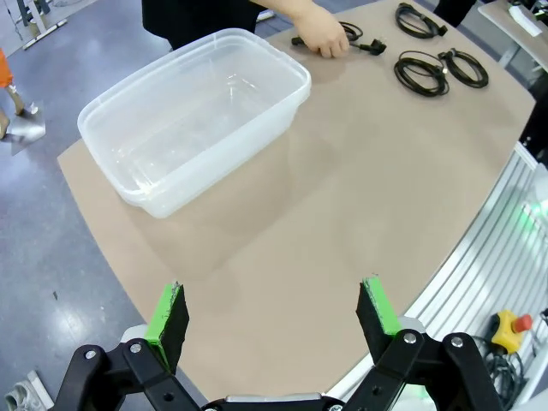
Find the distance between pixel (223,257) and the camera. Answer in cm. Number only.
44.0
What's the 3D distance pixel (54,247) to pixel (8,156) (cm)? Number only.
85.6
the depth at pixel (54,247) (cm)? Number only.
127.6
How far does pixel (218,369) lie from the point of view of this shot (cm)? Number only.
37.4
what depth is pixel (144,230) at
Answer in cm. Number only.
44.5
